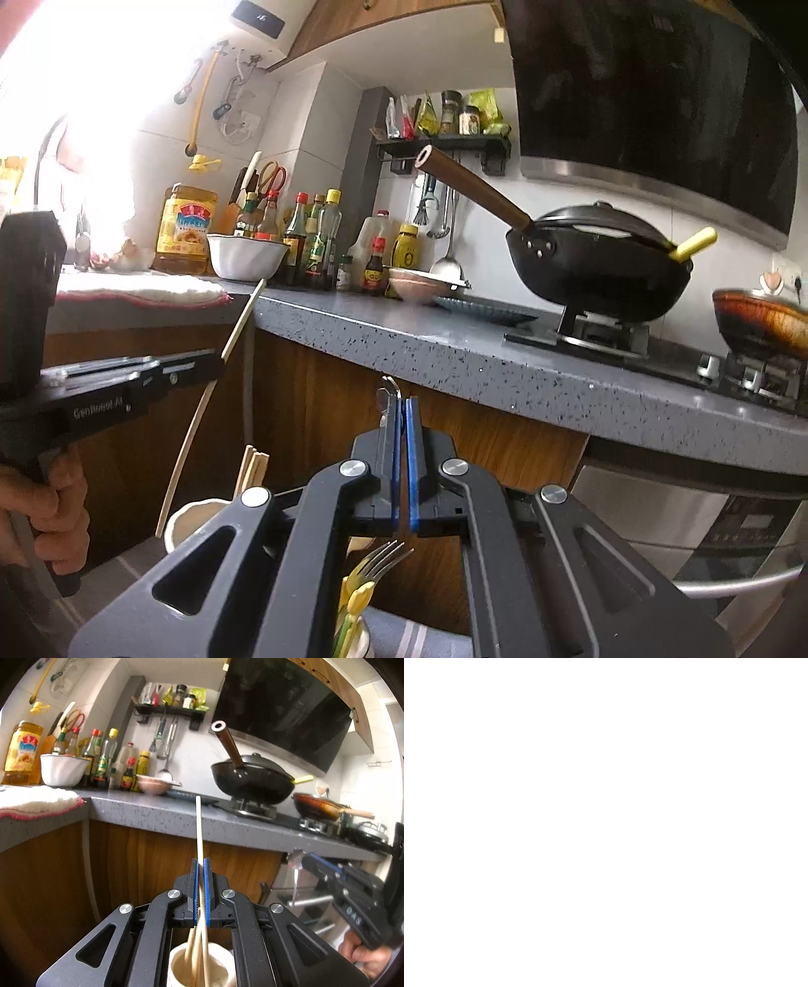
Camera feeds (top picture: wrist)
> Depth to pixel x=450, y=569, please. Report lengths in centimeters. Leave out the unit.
30.4
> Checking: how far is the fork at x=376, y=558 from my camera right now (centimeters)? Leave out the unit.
16.8
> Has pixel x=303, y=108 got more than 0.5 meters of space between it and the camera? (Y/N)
Y
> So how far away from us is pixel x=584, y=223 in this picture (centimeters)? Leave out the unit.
34.5
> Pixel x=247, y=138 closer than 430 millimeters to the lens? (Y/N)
N
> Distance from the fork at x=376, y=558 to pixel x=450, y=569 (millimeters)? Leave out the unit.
214
